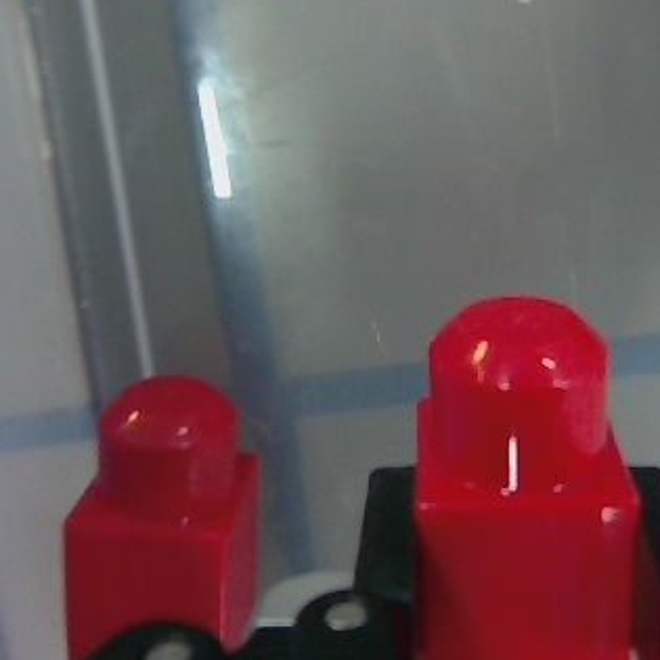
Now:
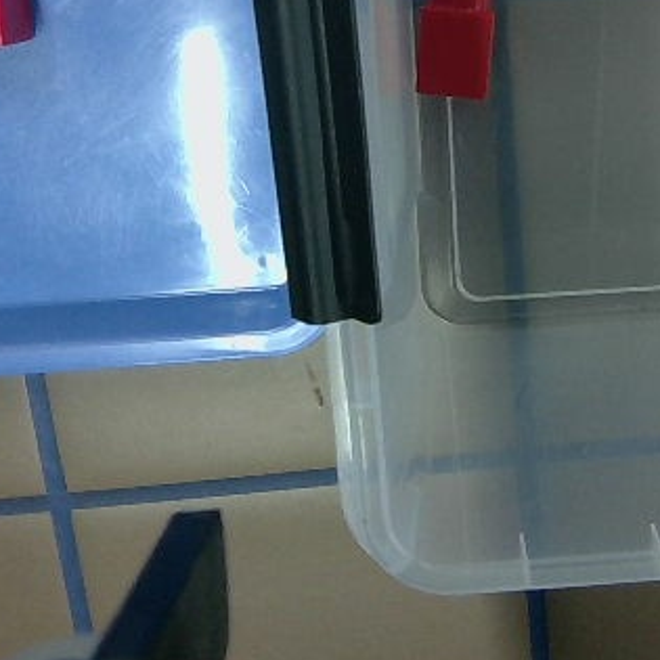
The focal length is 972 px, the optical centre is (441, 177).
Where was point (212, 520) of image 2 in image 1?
on the gripper
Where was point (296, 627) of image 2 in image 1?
out of view
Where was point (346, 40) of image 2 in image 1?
out of view
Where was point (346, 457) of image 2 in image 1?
out of view
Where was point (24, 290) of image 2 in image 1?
out of view
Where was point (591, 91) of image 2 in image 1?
hidden
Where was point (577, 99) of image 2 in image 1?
hidden
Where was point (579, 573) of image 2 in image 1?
out of view
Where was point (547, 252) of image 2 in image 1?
out of view
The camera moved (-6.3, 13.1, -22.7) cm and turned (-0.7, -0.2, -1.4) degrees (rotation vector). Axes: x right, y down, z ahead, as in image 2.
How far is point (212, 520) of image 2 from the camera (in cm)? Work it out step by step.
Same point in image 1: it moves with the camera, so can't triangulate
Depth by eye ≈ 14.2 cm
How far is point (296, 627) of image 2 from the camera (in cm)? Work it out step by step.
Same point in image 1: out of view, so can't triangulate
Depth by eye ≈ 51.8 cm
